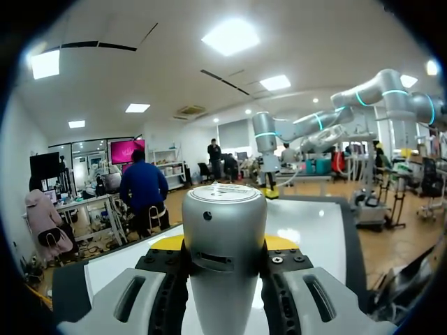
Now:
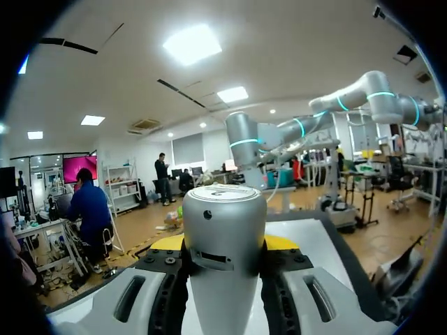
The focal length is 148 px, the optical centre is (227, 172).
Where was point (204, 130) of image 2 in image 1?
[249, 117]
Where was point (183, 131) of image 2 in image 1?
[228, 117]
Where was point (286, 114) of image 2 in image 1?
[327, 104]
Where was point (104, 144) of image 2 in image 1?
[150, 129]
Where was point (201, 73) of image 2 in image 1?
[242, 63]
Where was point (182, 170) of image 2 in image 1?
[227, 154]
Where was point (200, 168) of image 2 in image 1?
[245, 153]
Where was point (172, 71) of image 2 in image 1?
[214, 62]
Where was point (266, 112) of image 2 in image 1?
[309, 101]
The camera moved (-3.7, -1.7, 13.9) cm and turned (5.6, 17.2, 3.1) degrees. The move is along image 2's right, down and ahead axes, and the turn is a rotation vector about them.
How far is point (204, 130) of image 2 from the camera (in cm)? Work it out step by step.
Same point in image 1: (249, 117)
Lens distortion: small
With the camera's turn undone = (249, 117) rotated by (-5.6, -17.2, -3.1) degrees = (202, 133)
Parallax in y = 133 − 130 = 3 px, too small to triangulate
Depth ≈ 530.2 cm
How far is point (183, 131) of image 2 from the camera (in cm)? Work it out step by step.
Same point in image 1: (228, 117)
Lens distortion: small
With the camera's turn undone = (228, 117) rotated by (-5.6, -17.2, -3.1) degrees = (180, 132)
Parallax in x = 180 − 183 = -3 px, too small to triangulate
Depth ≈ 511.2 cm
